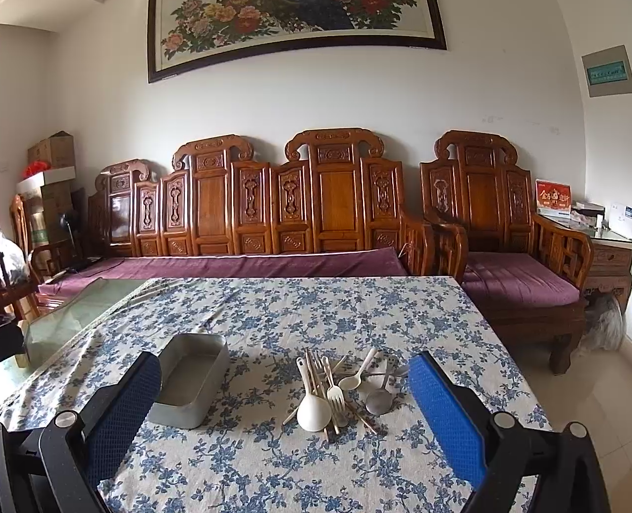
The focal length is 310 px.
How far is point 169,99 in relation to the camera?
156.5 cm

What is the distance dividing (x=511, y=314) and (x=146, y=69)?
2395 mm

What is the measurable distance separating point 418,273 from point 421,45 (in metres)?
1.260

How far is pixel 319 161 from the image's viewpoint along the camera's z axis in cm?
155.9

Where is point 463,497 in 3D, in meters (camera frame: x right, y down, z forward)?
(0.197, 0.297, 0.260)

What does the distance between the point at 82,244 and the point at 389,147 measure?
210.0 cm

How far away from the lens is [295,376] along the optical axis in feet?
1.732

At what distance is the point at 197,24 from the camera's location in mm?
1377

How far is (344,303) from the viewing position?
0.803 meters

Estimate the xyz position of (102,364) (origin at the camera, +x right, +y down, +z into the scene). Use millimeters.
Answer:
(-472, 240, 526)

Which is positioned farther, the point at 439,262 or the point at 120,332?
the point at 439,262

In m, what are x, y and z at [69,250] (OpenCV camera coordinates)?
(-1.611, -0.065, 1.530)

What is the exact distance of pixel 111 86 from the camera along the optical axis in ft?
5.072

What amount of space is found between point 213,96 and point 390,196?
1.156 m

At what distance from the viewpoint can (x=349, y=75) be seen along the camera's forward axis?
1.447 meters

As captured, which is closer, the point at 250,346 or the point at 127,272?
the point at 250,346

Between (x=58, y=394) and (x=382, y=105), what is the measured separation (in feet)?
5.809

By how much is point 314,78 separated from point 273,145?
1.487 ft

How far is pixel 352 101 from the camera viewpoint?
1.492 m

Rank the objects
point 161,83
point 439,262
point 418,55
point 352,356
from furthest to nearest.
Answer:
point 161,83 → point 418,55 → point 439,262 → point 352,356

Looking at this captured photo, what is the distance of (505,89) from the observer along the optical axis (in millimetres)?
1335

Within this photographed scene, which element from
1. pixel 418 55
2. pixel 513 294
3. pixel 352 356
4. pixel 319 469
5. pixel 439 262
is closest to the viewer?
pixel 319 469

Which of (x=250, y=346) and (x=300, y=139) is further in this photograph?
(x=300, y=139)
